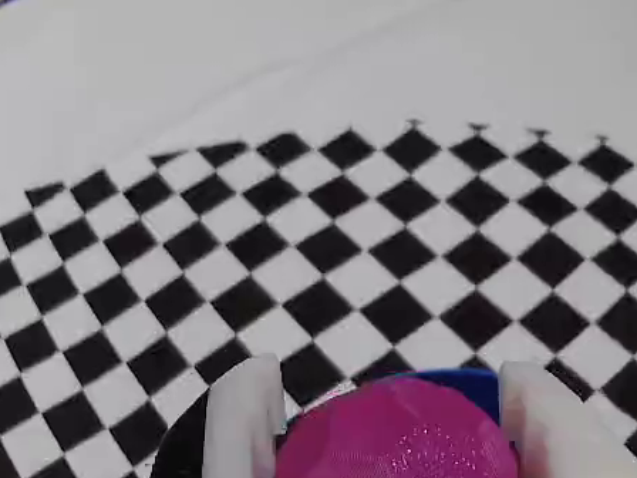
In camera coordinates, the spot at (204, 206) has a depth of 32 centimeters.
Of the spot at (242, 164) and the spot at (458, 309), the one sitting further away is the spot at (242, 164).
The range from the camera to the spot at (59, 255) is 31 centimeters.
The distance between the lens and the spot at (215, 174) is 33 centimeters.
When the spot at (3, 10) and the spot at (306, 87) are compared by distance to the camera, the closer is the spot at (306, 87).
